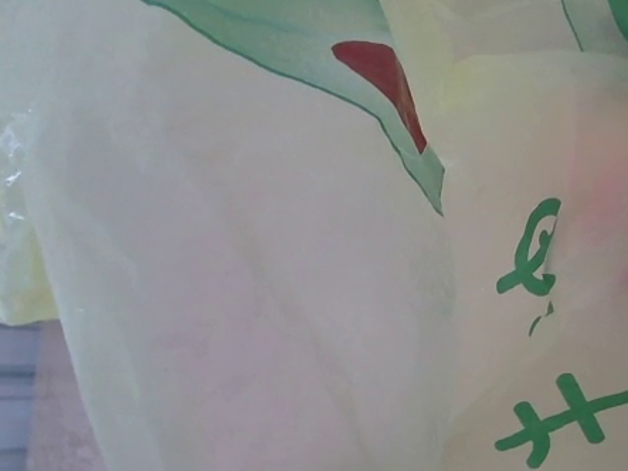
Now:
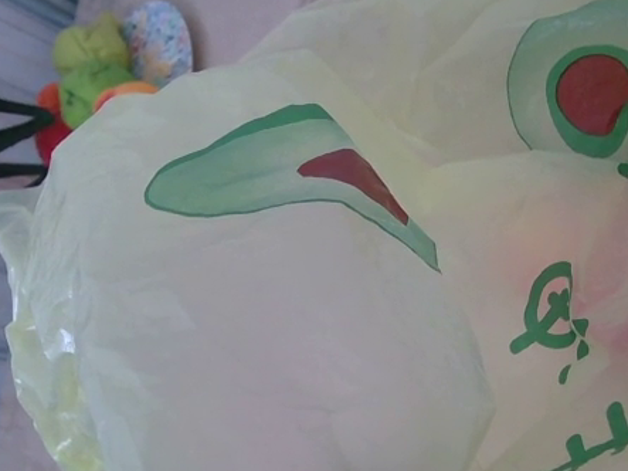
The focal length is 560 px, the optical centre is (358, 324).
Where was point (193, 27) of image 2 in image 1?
out of view
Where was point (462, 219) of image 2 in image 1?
[506, 157]
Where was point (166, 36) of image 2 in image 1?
out of view
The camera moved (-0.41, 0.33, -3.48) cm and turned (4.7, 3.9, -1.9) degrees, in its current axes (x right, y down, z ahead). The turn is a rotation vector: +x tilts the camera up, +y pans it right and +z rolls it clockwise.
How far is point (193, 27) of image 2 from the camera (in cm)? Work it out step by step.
Same point in image 1: out of view, so can't triangulate
Depth ≈ 49.2 cm
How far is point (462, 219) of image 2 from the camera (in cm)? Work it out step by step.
Same point in image 1: (506, 157)
Lens distortion: small
With the camera's turn undone = (506, 157) rotated by (-4.7, -3.9, 1.9) degrees = (468, 212)
Shift in y = 212 - 219 = -7 px, too small to triangulate
Depth ≈ 27.2 cm
